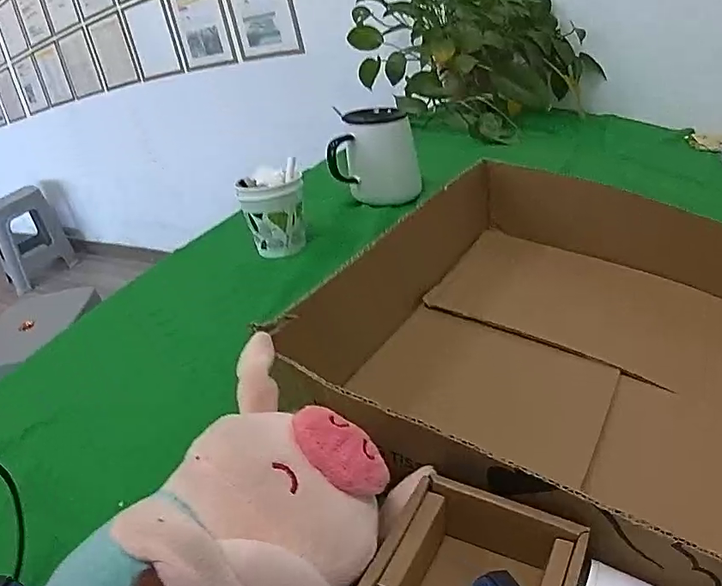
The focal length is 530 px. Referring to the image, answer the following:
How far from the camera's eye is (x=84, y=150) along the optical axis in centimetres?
231.2

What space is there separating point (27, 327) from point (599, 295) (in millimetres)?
1262

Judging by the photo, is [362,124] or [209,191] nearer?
[362,124]

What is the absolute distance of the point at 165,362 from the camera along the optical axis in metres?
0.46

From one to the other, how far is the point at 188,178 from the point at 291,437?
205.9 cm

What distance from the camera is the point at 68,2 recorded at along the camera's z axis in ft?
6.02

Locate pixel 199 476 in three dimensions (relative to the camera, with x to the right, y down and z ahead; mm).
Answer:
(-63, 72, 189)

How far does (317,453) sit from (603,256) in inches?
19.12

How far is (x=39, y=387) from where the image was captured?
441 millimetres

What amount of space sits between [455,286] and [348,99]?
3.942 feet

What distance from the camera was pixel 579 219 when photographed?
0.57 metres

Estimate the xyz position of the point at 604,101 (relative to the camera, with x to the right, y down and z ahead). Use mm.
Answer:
(623, -504, 1157)

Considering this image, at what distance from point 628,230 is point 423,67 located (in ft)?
2.33

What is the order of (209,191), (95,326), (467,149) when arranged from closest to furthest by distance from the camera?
(95,326)
(467,149)
(209,191)

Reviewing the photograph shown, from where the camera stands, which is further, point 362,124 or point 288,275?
point 362,124

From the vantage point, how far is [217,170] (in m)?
1.98

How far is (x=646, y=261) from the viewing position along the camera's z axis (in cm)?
54.3

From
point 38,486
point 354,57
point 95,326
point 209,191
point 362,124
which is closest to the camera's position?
point 38,486

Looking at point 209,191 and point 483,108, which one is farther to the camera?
point 209,191

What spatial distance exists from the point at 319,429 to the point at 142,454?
0.683 ft

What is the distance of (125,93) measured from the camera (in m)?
1.99

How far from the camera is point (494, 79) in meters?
1.01

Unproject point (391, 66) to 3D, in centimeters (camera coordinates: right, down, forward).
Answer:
(9.4, -53.7, 116.0)
